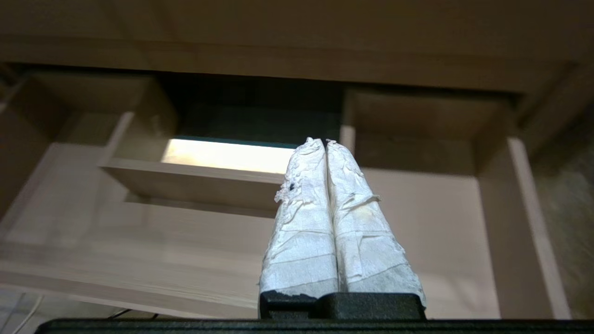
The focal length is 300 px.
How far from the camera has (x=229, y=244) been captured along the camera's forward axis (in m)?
0.534

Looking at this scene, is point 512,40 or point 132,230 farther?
point 132,230

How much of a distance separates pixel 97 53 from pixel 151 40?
123 mm

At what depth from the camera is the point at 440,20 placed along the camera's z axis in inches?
14.70

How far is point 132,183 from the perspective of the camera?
55.7 centimetres

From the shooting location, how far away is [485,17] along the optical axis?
362mm

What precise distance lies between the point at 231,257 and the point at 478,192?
1.522 ft

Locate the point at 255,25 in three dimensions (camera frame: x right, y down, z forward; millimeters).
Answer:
(-58, -200, 419)

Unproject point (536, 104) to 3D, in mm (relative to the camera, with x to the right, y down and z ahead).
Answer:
(382, -103, 475)

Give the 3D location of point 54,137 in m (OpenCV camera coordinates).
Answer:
(-0.554, -0.072, 0.680)

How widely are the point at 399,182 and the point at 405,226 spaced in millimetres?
88

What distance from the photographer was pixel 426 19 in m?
0.375

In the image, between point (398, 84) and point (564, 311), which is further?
point (398, 84)

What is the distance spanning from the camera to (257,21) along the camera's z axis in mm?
413

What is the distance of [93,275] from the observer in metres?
0.526

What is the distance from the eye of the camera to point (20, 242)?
1.849 feet

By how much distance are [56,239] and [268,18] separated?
552 millimetres

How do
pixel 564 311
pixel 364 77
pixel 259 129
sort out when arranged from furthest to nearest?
pixel 259 129 → pixel 364 77 → pixel 564 311

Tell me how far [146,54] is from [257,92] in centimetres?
29.6

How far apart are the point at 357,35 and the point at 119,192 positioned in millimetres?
523

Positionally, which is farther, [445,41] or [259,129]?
[259,129]

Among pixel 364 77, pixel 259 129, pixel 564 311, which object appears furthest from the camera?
pixel 259 129

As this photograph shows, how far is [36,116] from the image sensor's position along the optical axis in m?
0.641
